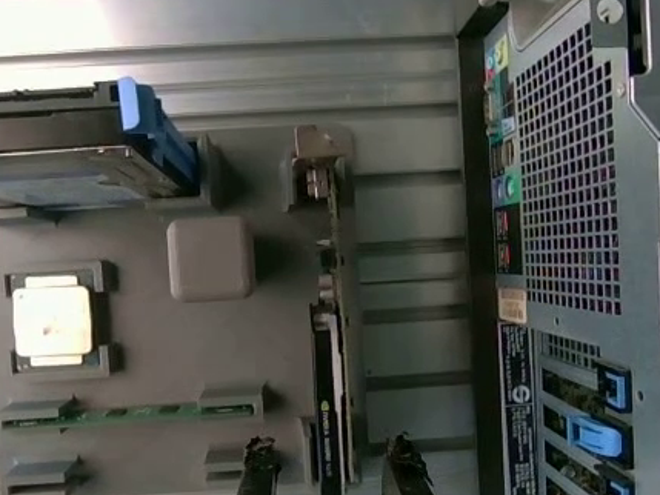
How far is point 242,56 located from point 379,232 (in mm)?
130

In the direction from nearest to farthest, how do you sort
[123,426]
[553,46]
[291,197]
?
[553,46] → [291,197] → [123,426]

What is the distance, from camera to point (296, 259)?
0.35 m

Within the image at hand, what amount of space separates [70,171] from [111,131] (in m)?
0.04

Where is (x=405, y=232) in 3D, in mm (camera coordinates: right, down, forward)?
(44, -8, 360)

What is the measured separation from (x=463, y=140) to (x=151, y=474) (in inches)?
10.26

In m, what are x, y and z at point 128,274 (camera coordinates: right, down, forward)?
(-0.115, 0.015, 0.341)

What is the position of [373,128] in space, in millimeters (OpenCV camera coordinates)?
(25, -69, 360)

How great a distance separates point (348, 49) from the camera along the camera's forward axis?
1.182ft

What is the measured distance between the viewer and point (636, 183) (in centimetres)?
20.8

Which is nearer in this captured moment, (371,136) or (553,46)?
(553,46)

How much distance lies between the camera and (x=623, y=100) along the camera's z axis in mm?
214

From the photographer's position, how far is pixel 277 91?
35.7 centimetres

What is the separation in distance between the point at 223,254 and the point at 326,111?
0.17 meters

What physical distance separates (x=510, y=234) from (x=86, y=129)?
21.6 cm

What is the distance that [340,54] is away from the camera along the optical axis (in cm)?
36.0

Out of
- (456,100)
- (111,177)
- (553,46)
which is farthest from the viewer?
(456,100)

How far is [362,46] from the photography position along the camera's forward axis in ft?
1.18

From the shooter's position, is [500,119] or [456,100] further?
[456,100]

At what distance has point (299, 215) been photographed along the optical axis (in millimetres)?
352

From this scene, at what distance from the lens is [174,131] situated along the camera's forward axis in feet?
0.83

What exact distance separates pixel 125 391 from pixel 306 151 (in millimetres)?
194

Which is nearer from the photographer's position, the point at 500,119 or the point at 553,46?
the point at 553,46
